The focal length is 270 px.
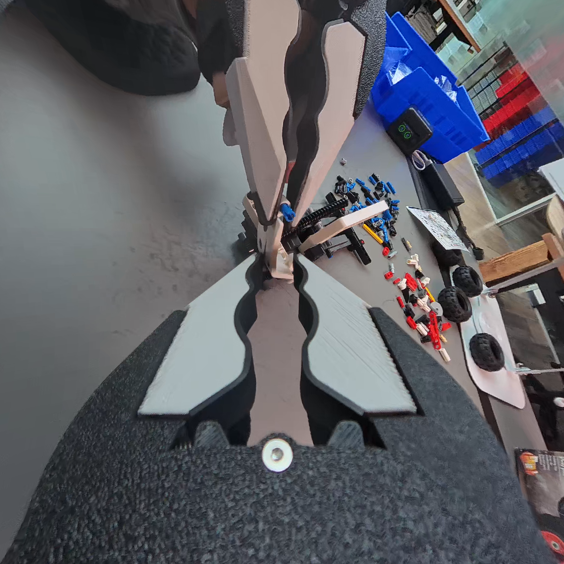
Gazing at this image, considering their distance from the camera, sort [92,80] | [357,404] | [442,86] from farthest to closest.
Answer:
[442,86]
[92,80]
[357,404]

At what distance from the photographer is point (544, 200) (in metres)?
3.118

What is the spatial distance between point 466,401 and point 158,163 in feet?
0.861

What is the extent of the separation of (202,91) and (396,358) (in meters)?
0.342

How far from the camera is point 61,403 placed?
14.3 cm

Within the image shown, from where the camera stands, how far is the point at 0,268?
0.149 metres

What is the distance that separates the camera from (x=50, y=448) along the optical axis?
0.441 feet

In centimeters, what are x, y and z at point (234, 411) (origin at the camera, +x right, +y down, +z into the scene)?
(-1.3, 3.5, 7.1)

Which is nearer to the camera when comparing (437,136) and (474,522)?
(474,522)

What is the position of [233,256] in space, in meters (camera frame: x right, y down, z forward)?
(-0.043, -0.023, 0.240)

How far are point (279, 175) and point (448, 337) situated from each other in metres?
0.393

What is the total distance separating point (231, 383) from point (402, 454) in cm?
4.2

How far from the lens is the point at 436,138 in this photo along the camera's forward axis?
628 millimetres

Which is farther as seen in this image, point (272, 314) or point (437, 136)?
point (437, 136)

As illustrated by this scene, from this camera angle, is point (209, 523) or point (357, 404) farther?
point (357, 404)

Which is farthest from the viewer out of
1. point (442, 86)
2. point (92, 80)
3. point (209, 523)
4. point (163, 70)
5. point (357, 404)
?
point (442, 86)

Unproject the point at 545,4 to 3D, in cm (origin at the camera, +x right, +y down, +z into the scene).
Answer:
(352.9, -370.9, 360.4)

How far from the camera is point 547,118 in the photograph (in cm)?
357.4

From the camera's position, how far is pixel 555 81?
3.423m

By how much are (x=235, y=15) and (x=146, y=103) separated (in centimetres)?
19.4

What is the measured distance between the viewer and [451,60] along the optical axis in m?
4.690

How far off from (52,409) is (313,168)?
0.182m

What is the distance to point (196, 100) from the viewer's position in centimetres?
28.8
